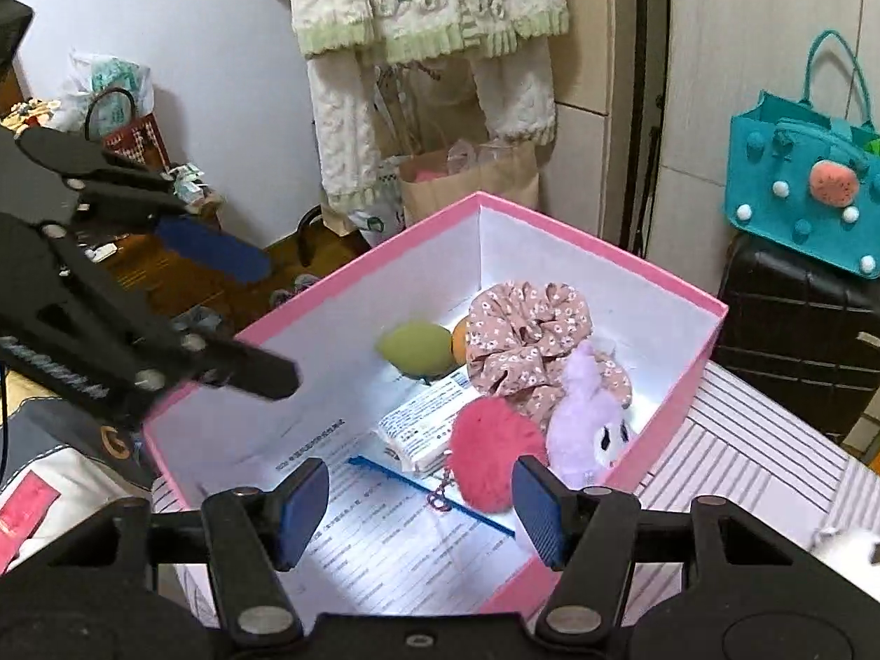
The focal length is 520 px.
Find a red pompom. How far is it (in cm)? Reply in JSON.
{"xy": [493, 452], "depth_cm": 27.5}
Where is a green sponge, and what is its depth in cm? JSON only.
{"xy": [416, 347], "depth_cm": 36.8}
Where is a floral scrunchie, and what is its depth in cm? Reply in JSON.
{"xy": [525, 328], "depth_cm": 31.1}
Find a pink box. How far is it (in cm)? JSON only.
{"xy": [698, 356], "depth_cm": 24.3}
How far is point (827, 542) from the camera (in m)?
0.212
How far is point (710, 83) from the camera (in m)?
0.724
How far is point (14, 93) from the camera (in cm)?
79.0
